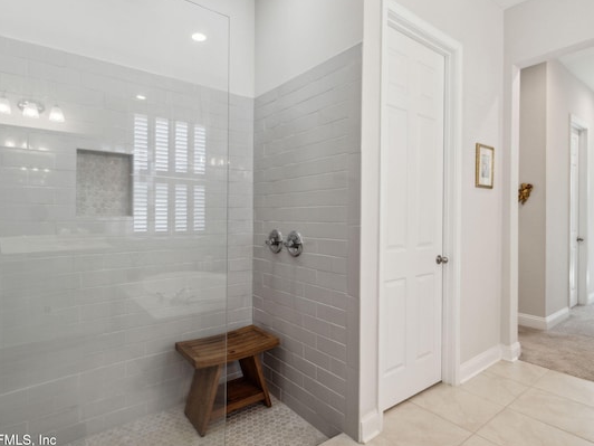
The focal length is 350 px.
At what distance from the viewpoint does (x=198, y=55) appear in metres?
1.74

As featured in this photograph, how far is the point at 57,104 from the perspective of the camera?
1.31m

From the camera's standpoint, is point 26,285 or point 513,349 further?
point 513,349

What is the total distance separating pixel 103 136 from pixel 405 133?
5.33 feet

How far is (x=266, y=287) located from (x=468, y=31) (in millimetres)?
2280

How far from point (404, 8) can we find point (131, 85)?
1.54 meters

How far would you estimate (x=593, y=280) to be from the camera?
188 inches

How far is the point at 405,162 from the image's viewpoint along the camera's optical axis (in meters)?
2.11

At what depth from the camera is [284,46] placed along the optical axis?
7.38 ft

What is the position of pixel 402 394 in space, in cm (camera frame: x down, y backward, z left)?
(105, -215, -65)

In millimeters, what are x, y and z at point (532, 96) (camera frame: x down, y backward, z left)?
(-1308, -3663, -2436)

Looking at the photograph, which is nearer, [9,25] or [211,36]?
[9,25]

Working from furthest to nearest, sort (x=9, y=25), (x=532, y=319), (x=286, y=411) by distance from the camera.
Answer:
(x=532, y=319), (x=286, y=411), (x=9, y=25)

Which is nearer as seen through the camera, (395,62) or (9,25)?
(9,25)

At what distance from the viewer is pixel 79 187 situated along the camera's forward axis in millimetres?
1363

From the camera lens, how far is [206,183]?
1.72m

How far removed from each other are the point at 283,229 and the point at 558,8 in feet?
8.39

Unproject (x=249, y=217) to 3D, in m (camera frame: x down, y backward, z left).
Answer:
(-0.04, -2.51, 0.34)

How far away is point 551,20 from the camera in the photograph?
2.59 m

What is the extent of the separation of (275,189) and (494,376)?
2.06m

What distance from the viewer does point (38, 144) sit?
1.27 m

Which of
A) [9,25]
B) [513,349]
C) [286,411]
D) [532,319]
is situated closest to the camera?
[9,25]

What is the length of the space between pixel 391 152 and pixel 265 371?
1675 millimetres
